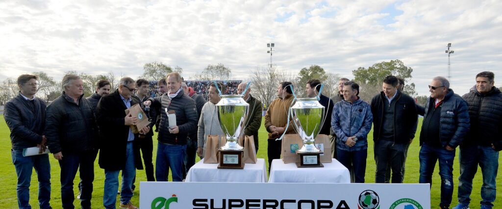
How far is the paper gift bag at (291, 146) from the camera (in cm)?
270.1
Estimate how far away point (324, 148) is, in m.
2.715
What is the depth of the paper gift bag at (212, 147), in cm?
277.7
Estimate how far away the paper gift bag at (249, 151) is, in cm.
274.4
